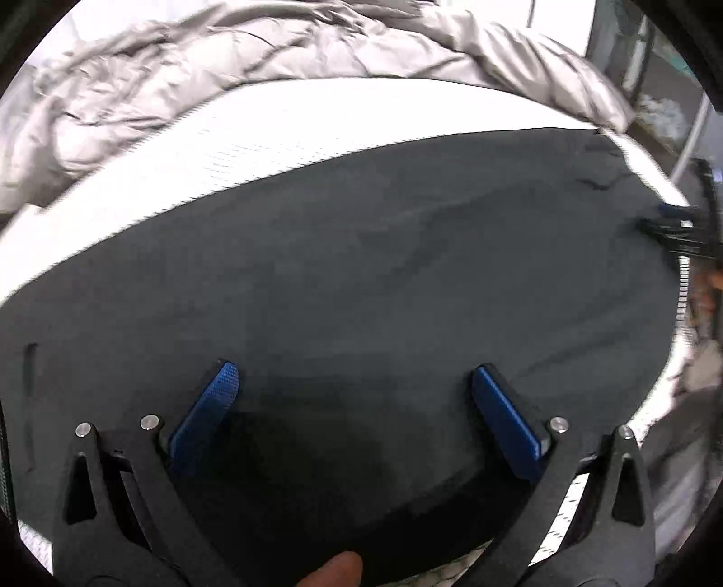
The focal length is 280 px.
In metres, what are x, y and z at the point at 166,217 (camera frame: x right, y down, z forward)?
(-0.190, -0.070, 0.228)

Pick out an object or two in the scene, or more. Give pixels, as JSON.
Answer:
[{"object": "bed", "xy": [289, 130]}, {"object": "pants", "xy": [361, 280]}]

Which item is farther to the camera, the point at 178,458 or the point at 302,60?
the point at 302,60

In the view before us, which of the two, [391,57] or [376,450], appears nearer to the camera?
[376,450]

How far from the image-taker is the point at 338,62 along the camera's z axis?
48.5 centimetres

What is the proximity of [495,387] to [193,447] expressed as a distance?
4.30 inches

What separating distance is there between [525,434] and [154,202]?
367 millimetres

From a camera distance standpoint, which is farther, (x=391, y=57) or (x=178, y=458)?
(x=391, y=57)

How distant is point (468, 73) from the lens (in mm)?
495

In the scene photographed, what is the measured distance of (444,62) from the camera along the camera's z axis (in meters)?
0.49

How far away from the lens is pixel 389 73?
505 millimetres

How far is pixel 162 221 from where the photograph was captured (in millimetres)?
224

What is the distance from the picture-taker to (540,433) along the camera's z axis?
62mm

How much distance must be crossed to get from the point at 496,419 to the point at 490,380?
1.7 cm

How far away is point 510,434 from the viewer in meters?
0.07

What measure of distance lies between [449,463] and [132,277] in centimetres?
25.9

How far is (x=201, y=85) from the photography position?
1.416 ft

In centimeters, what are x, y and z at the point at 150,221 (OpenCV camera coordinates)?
(-20.9, -6.8, 22.5)
